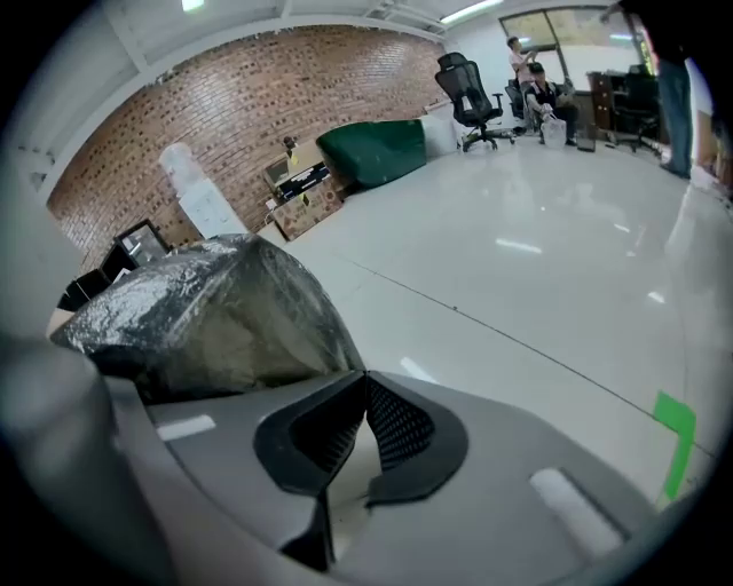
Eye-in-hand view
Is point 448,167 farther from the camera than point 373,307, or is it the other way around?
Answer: point 448,167
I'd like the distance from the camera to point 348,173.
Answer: ~1.64 m
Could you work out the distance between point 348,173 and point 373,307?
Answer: ~1.75 m
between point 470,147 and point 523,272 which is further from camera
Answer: point 470,147
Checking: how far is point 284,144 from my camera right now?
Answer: ~1.39 m
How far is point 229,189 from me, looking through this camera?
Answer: ~1.29 m
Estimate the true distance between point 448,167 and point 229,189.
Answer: ~2.06 m
